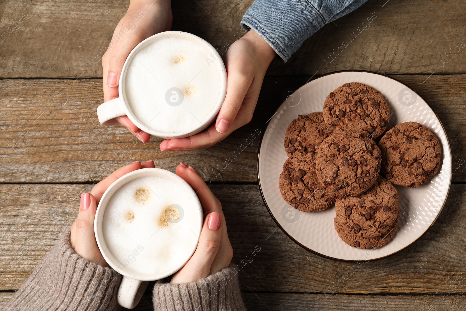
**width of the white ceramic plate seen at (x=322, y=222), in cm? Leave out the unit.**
22.1

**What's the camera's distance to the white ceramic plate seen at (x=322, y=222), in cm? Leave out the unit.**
43.1

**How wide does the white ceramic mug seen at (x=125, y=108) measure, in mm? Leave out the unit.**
100

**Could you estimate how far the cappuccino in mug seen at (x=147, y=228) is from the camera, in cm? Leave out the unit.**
36.0

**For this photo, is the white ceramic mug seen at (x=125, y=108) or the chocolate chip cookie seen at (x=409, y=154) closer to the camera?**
white ceramic mug

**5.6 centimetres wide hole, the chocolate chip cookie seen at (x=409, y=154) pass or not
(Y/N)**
N.

